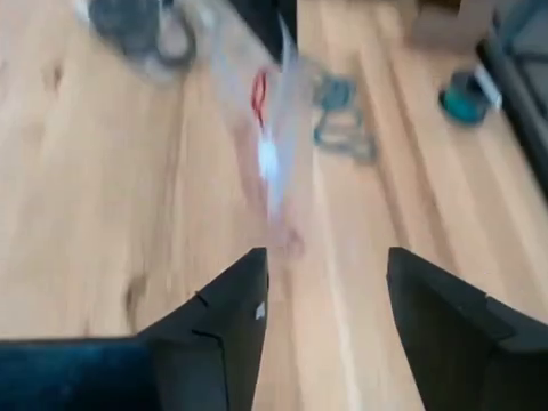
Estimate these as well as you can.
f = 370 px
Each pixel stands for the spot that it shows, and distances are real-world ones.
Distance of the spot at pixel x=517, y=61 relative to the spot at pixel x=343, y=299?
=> Around 196.8 cm, point to point.
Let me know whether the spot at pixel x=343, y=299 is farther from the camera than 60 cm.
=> no
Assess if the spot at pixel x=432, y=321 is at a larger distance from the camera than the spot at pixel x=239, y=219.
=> no
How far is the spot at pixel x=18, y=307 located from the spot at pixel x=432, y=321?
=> Approximately 31.9 cm.
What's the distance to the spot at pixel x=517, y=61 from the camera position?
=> 172.1 cm from the camera.
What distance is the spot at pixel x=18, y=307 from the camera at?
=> Depth: 29.5 cm.
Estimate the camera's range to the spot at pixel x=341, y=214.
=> The camera is 36.8 cm from the spot at pixel x=341, y=214.
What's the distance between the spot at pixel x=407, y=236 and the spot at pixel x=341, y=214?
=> Roughly 7.0 cm in a straight line.
